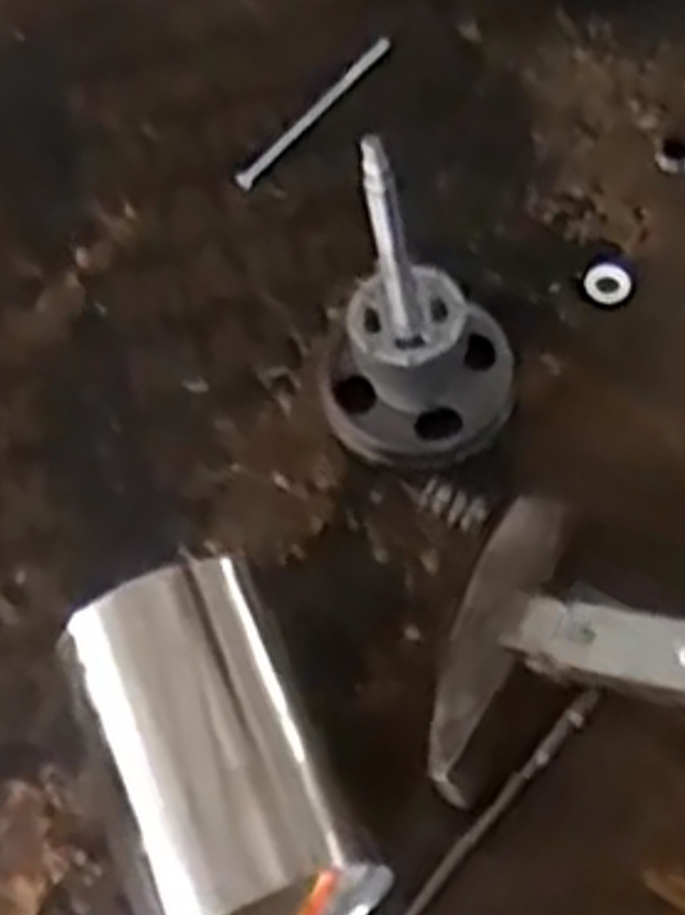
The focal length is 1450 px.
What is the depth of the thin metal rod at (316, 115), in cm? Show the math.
Endpoints: (237, 187), (391, 42)
Real size ~ 11.6 cm
Size in pixels = sqrt((391 - 237)**2 + (187 - 42)**2) = 212 px
Distance from the camera = focal length * real size / size in pixels = 1450 * 11.6 / 212 = 79.3 cm
